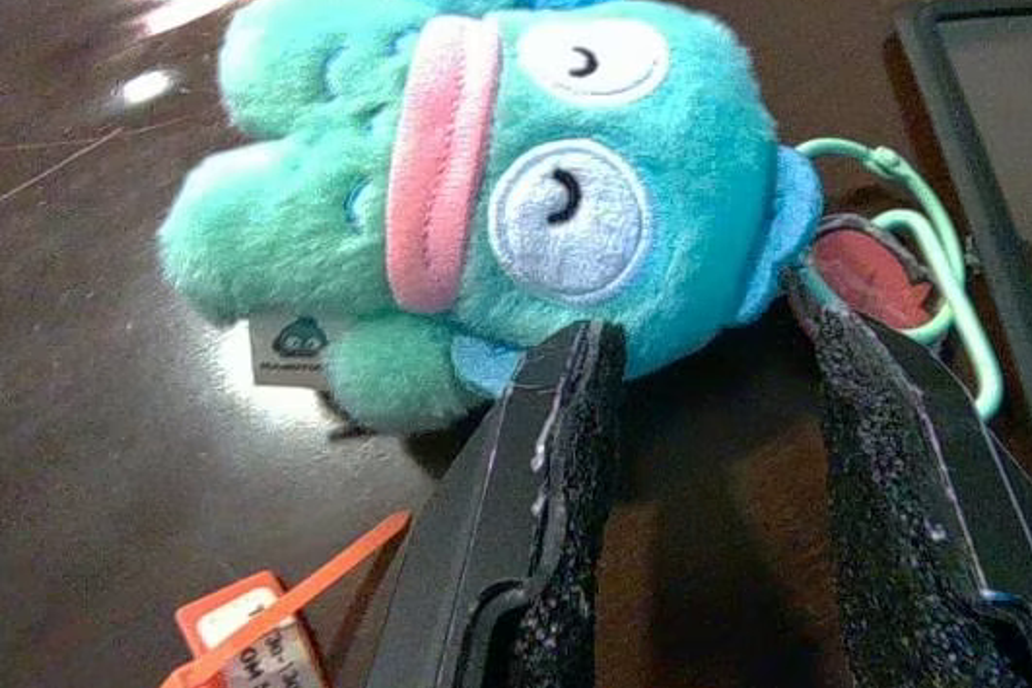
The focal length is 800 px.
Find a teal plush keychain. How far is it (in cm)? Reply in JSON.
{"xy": [496, 183], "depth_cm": 11.1}
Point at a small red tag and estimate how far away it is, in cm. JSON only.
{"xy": [869, 276], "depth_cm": 14.7}
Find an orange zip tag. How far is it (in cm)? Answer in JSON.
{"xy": [263, 648], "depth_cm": 11.4}
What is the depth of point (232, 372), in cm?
13.9
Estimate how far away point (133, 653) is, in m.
0.12
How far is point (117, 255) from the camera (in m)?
0.15
